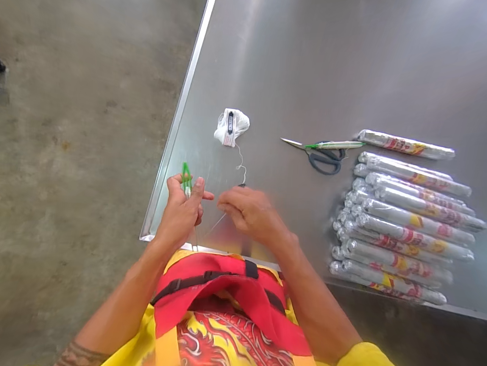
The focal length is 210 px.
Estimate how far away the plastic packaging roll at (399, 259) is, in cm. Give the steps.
Opposite edges: (345, 245), (452, 281)
True size ≈ 28.5 cm
Size in the image = √((452 − 345)² + (281 − 245)²) = 113 px
Distance from the camera = focal length × true size ÷ size in the image = 210 × 28.5 ÷ 113 = 53.0 cm
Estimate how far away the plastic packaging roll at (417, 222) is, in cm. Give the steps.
Opposite edges: (361, 204), (474, 242)
True size ≈ 29.2 cm
Size in the image = √((474 − 361)² + (242 − 204)²) = 119 px
Distance from the camera = focal length × true size ÷ size in the image = 210 × 29.2 ÷ 119 = 51.5 cm
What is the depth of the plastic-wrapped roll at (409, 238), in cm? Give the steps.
Opposite edges: (356, 218), (474, 259)
True size ≈ 30.7 cm
Size in the image = √((474 − 356)² + (259 − 218)²) = 125 px
Distance from the camera = focal length × true size ÷ size in the image = 210 × 30.7 ÷ 125 = 51.6 cm
